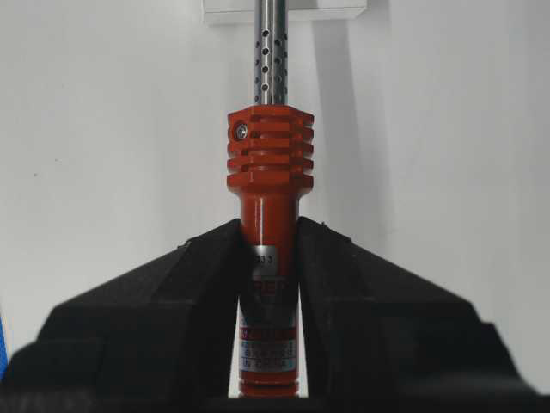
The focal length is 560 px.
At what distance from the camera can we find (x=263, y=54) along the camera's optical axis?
0.155 m

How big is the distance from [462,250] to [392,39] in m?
0.085

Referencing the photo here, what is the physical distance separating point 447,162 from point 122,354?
0.170m

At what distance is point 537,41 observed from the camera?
8.40 inches

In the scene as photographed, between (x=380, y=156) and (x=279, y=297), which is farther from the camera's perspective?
(x=380, y=156)

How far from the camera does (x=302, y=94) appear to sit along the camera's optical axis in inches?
8.05

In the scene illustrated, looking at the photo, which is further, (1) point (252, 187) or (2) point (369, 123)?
(2) point (369, 123)

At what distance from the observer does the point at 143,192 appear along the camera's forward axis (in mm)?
202

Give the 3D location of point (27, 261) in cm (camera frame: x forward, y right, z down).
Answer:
(19.9, -8.7, 1.7)

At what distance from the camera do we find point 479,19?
21.0 cm

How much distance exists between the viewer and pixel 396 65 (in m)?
0.208

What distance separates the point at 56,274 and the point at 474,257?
0.517 ft

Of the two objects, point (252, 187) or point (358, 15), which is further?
point (358, 15)

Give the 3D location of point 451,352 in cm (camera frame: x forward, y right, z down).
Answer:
(7.2, 2.3, 1.8)

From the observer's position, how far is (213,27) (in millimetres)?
199

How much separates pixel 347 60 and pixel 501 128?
65mm

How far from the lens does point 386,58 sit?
8.14 inches
